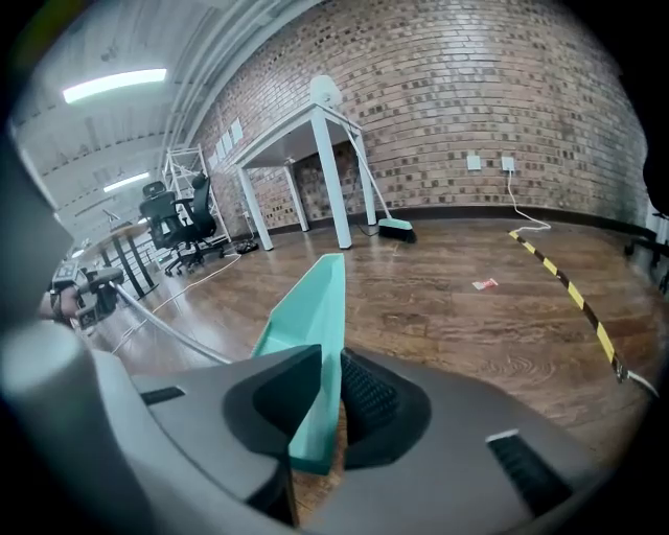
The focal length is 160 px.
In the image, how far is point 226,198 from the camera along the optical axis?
209.7 centimetres

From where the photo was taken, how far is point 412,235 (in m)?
0.688

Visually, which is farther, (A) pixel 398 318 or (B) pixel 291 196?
(B) pixel 291 196

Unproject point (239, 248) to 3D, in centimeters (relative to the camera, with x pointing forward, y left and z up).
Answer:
(134.2, 88.6, 16.8)

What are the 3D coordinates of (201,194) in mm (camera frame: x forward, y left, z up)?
(1402, 1539, 826)

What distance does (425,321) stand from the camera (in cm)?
30.1

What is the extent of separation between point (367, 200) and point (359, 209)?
0.169m

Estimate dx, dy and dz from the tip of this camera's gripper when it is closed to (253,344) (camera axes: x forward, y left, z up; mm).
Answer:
(240, 197, -145)

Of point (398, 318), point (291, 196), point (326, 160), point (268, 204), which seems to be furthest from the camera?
point (268, 204)

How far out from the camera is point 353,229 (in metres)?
1.183

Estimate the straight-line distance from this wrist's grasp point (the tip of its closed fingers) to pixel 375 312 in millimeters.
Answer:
287

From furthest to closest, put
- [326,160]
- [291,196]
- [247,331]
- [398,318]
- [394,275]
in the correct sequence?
[291,196] > [326,160] > [394,275] > [247,331] > [398,318]

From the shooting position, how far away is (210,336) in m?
0.392

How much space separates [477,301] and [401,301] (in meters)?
0.190

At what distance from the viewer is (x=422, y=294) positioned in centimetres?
37.9

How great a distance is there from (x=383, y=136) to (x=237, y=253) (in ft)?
5.116

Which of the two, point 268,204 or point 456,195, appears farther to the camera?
point 268,204

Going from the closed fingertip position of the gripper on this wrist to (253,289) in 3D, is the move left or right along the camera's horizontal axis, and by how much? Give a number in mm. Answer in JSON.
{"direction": "left", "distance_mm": 340}

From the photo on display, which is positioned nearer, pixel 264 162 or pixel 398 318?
pixel 398 318

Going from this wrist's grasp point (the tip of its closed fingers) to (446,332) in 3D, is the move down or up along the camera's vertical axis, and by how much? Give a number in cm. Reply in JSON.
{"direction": "down", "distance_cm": 8.0}

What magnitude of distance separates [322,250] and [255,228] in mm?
1615

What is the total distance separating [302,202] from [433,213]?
3.841 ft

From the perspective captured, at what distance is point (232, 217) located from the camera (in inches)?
88.41

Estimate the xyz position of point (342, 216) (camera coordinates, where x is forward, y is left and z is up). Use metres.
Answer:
(0.758, -0.040, 0.245)

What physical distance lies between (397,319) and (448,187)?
1.047 m

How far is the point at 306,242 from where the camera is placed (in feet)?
3.743

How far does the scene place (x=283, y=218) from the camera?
172.1 cm
